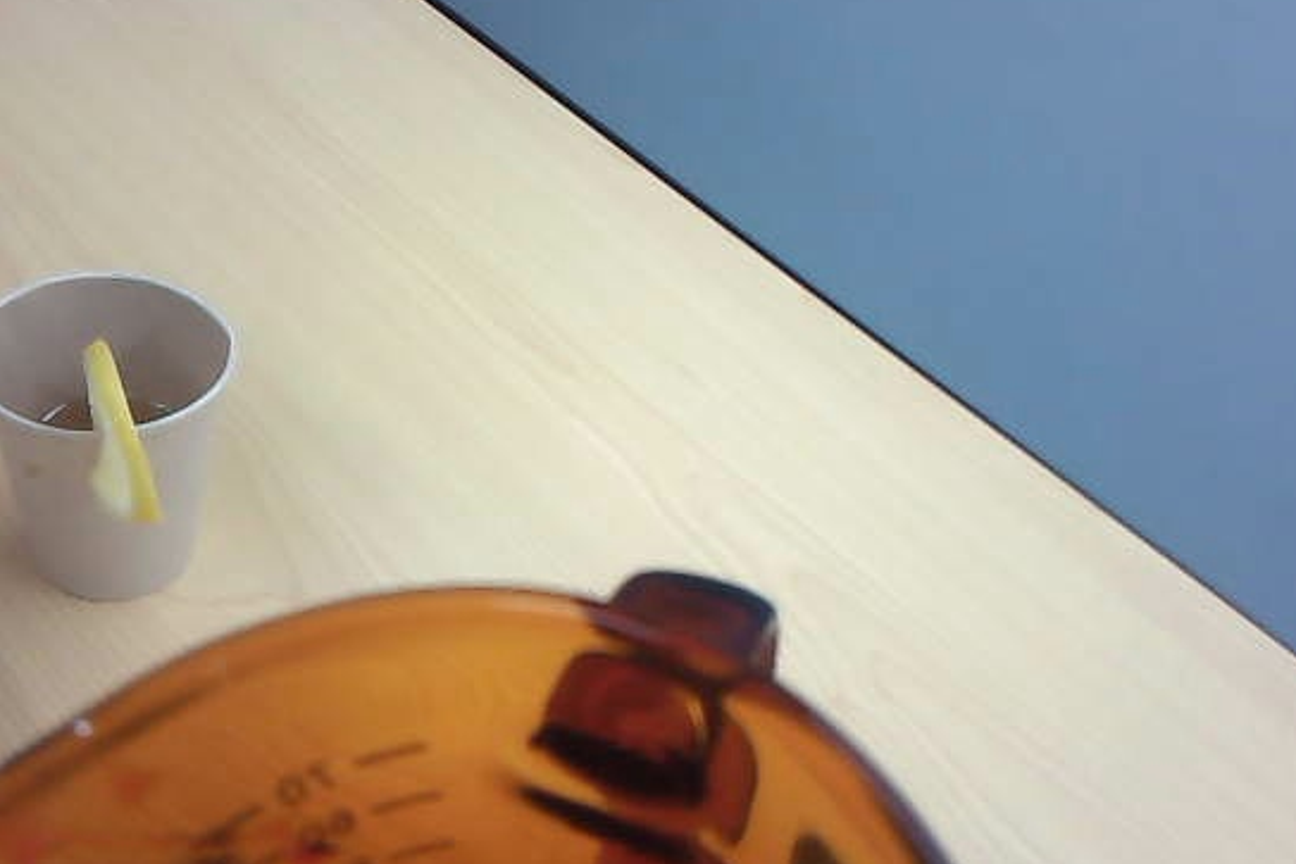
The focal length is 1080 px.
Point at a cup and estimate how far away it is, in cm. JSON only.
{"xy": [170, 341], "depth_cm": 36.9}
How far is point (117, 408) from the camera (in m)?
0.286
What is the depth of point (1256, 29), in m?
1.332
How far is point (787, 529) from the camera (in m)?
0.504
